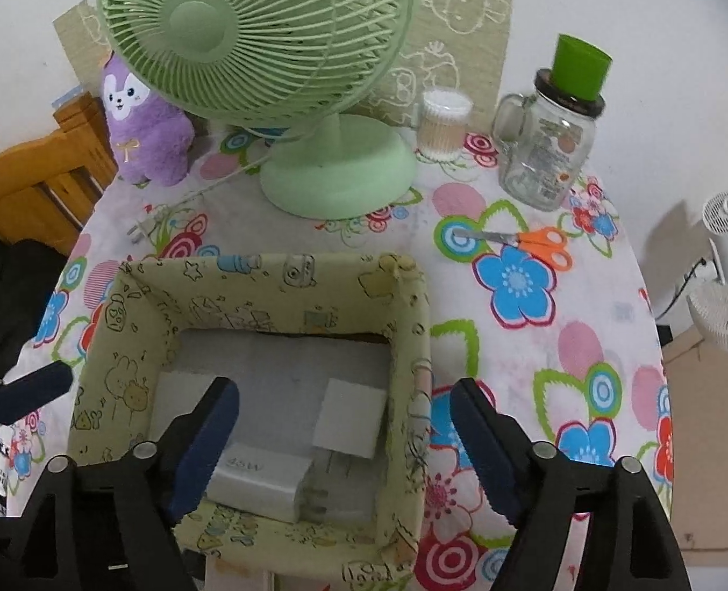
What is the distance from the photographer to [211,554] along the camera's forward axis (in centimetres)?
10.1

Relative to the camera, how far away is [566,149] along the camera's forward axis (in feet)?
0.797

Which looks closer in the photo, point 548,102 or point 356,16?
point 356,16

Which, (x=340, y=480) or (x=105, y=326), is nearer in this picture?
(x=105, y=326)

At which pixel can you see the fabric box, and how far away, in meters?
[411,326], 0.158 meters

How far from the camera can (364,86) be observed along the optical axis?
179 mm

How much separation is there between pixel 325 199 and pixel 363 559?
291 millimetres

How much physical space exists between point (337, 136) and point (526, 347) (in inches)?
10.45

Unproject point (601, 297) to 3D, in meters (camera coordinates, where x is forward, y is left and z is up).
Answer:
(0.267, -0.236, -0.002)

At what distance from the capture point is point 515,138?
298mm

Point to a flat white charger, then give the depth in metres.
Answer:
(261, 482), 0.156 metres

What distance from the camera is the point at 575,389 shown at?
22.7 cm

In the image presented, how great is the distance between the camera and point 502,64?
302 millimetres

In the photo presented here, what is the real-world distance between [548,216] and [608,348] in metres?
0.156

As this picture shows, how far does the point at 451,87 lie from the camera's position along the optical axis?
34.2cm

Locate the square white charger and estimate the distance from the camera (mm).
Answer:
(355, 417), 196 mm

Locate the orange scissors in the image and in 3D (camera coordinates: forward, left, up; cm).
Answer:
[529,243], at (29.7, -16.5, 5.2)

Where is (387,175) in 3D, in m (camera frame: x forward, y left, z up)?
(0.322, -0.025, 0.122)

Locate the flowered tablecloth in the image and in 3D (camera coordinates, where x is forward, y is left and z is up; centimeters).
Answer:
(589,358), at (23.9, -19.9, -5.5)

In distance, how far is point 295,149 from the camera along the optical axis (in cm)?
32.8

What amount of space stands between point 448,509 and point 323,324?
158 mm

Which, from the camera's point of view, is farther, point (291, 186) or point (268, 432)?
point (291, 186)
